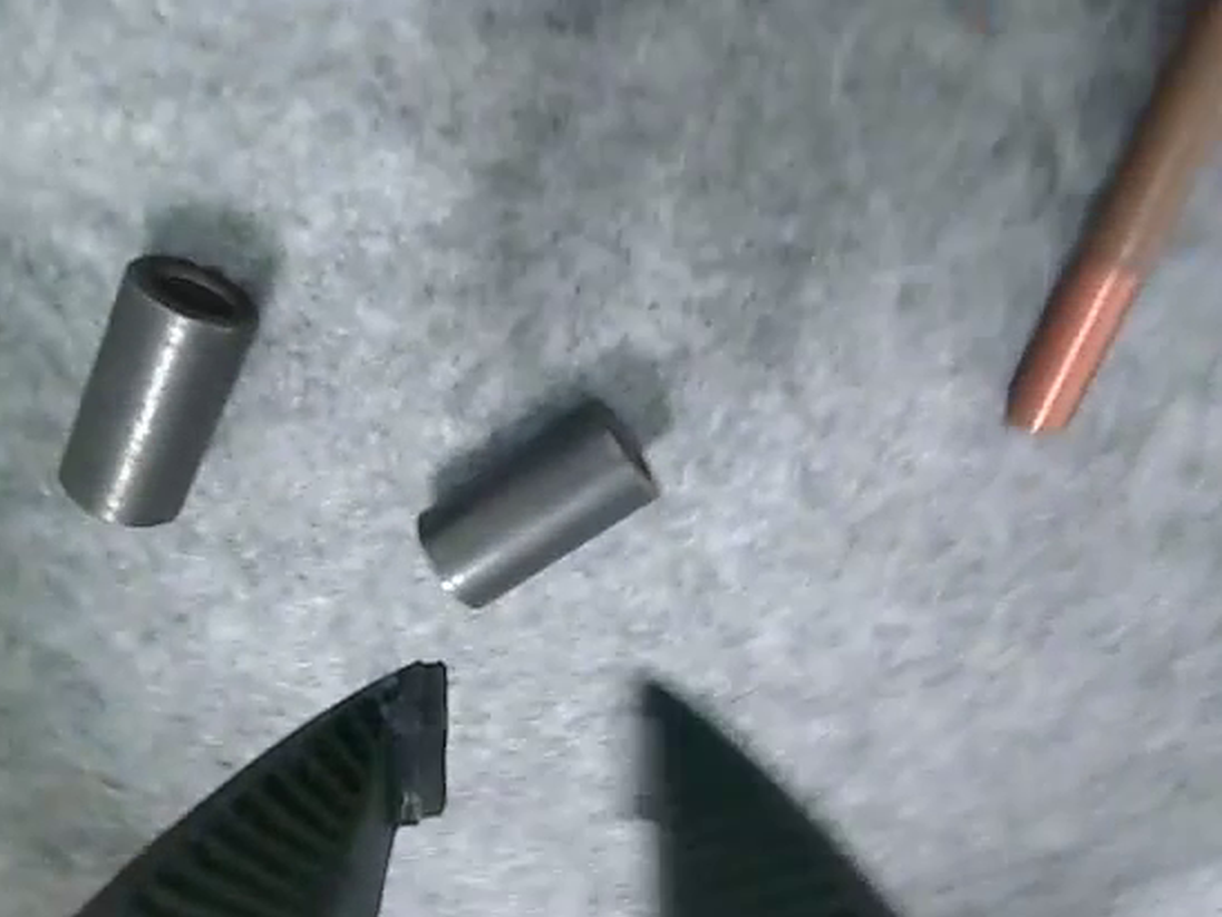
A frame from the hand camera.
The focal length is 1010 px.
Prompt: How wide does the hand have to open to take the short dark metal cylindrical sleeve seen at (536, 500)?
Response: It's about 1.7 cm across.

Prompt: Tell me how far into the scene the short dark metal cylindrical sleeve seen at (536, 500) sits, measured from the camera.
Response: Roughly 15.8 cm from the viewpoint.

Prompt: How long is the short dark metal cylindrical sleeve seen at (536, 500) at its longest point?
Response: 3.8 cm or so.

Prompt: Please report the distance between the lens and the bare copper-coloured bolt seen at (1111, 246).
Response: About 14.2 cm from the camera.

